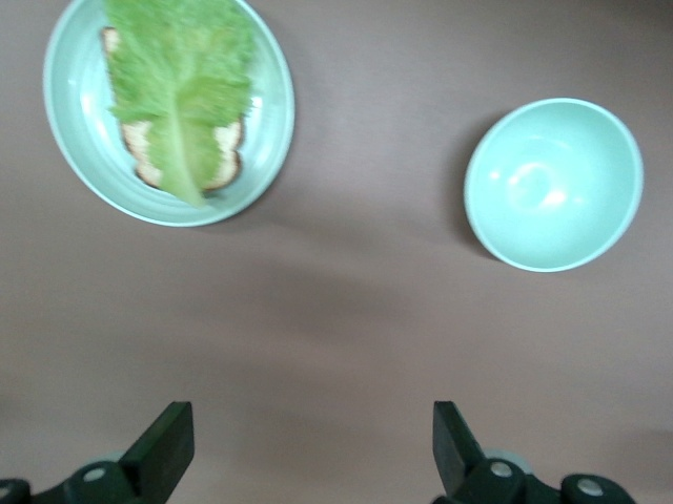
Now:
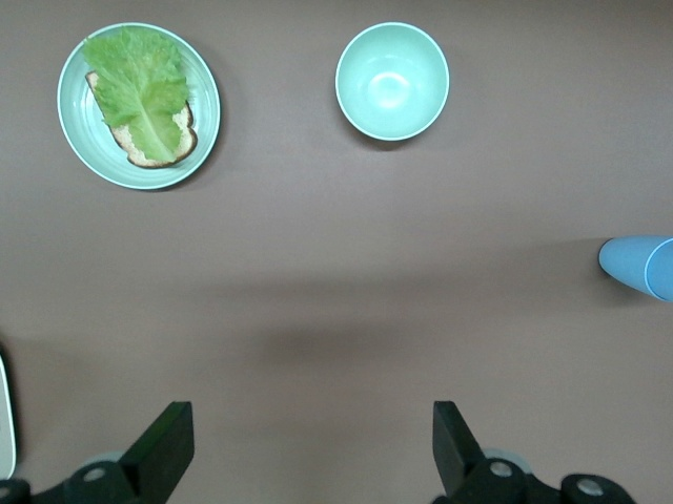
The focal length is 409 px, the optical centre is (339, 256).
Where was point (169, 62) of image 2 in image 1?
[234, 53]
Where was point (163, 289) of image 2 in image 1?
[142, 347]
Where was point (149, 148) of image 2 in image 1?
[170, 172]
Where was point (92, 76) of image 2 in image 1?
[110, 33]
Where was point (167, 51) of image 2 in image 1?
[235, 33]
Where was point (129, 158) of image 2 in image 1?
[138, 169]
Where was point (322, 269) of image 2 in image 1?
[358, 380]
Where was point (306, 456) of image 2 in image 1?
out of view
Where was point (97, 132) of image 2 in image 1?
[99, 118]
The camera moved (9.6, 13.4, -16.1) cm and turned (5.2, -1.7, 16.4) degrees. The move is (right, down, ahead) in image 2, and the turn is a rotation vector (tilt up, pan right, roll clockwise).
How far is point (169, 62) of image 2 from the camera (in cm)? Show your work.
In image 1: (234, 53)
Lens distortion: small
With the camera's turn undone = (234, 53) rotated by (-5.2, 1.7, -16.4) degrees = (205, 132)
Shift in y = 132 − 62 = 70 px
Pixels from centre = 132 − 256 = -124 px
Depth = (focal length × move down − pixels from centre × move ahead) / shift = (409 × 13.4 − (-124) × (-16.1)) / 70 = (5480.6 − 1996.4) / 70 = 3484.2 / 70 = 49.8 cm
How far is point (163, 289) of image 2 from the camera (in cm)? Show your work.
In image 1: (142, 347)
Lens distortion: small
With the camera's turn undone = (142, 347) rotated by (-5.2, 1.7, -16.4) degrees = (190, 437)
Shift in y = 437 − 289 = 148 px
Pixels from centre = 437 − 256 = 181 px
Depth = (focal length × move down − pixels from centre × move ahead) / shift = (409 × 13.4 − 181 × (-16.1)) / 148 = (5480.6 − (-2914.1)) / 148 = 8394.7 / 148 = 56.7 cm
